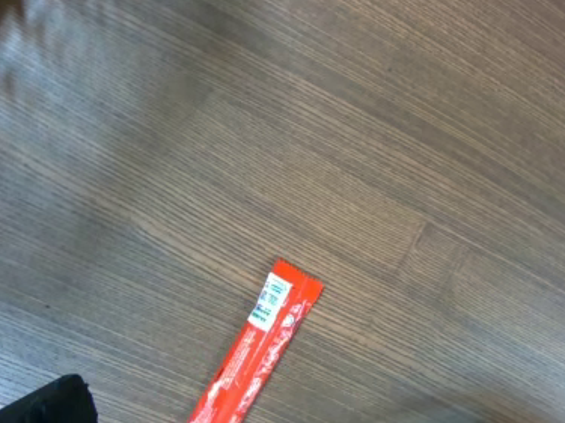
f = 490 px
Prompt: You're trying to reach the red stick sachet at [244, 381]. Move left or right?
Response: left

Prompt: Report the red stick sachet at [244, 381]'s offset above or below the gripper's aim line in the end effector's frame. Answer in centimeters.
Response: down 14.9 centimeters

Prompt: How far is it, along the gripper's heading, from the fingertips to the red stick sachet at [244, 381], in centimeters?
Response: 16.2 centimeters

